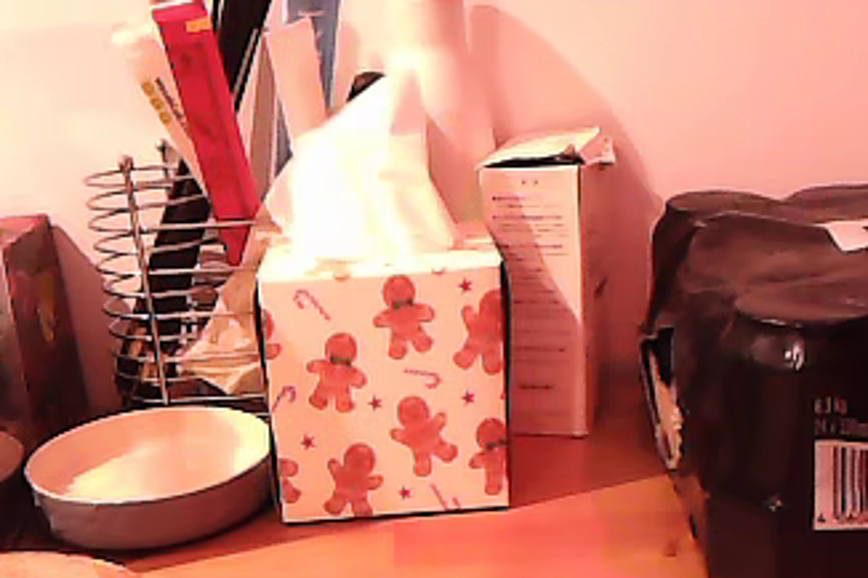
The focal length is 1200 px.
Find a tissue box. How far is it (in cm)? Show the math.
Position in the image: (387, 352)
Edges: (380, 263), (391, 513)
Size in the image = √((391 − 380)² + (513 − 263)²) = 250 px
True size ≈ 12.3 cm
Distance from the camera = focal length × true size ÷ size in the image = 1200 × 12.3 ÷ 250 = 59.0 cm
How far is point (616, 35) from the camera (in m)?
0.678
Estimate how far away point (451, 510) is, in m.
0.591
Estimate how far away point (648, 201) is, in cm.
70.8
